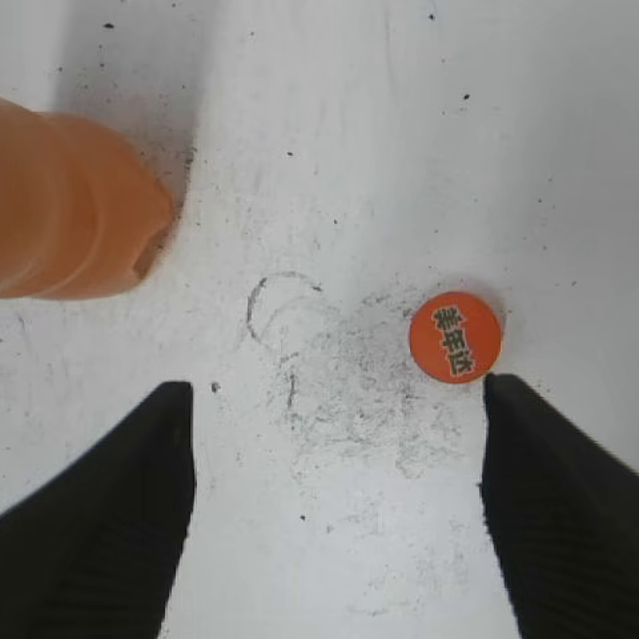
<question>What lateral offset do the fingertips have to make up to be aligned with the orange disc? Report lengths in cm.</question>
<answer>About 3.8 centimeters right, I think.</answer>
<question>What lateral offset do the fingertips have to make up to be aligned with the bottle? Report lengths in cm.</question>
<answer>About 7.1 centimeters left, I think.</answer>
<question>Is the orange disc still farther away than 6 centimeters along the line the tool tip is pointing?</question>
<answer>yes</answer>
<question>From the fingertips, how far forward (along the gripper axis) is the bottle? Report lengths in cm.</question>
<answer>5.6 centimeters forward.</answer>
